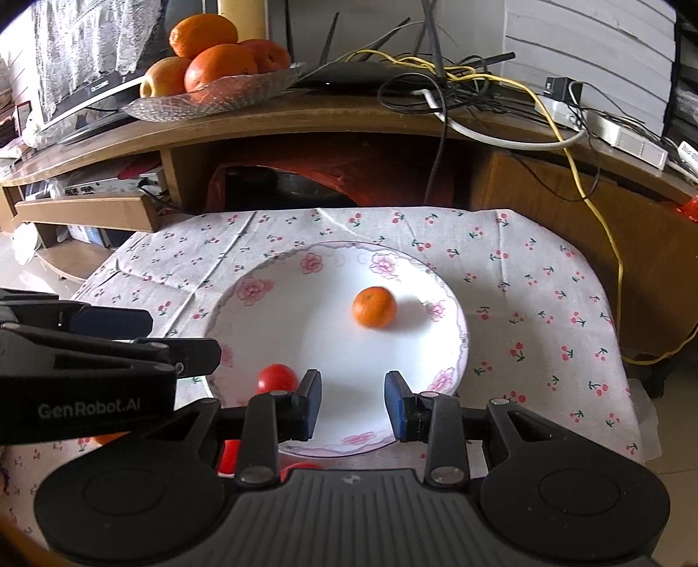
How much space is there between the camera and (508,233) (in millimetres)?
299

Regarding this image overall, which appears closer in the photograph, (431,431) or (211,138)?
(431,431)

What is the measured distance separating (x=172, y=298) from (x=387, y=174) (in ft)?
0.994

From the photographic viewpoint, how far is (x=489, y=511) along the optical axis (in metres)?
0.044

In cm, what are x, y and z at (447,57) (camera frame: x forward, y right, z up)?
(49.4, 19.2, 49.3)

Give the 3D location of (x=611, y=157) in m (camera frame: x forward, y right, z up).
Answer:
(0.244, 0.286, 0.160)

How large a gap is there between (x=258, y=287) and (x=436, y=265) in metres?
0.165

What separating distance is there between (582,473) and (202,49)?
0.488m

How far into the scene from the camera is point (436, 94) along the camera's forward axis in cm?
28.1

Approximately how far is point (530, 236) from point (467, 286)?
0.314ft

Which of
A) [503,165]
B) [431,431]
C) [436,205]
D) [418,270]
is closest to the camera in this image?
[431,431]

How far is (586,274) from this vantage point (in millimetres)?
269

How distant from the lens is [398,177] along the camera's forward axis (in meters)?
0.417

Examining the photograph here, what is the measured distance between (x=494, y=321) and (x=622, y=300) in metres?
0.244

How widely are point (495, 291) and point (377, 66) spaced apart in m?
0.389

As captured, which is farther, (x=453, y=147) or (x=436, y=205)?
(x=453, y=147)

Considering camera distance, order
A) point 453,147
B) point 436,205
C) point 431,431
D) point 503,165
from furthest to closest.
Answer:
point 453,147 → point 436,205 → point 503,165 → point 431,431

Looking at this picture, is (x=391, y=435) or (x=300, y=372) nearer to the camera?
(x=391, y=435)

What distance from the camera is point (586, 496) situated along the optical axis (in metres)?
0.041

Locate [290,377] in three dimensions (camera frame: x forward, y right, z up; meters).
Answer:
(0.194, -0.038, -0.045)

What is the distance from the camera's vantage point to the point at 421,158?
1.488ft

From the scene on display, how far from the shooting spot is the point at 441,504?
1.88 inches

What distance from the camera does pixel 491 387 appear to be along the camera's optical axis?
20.9 cm
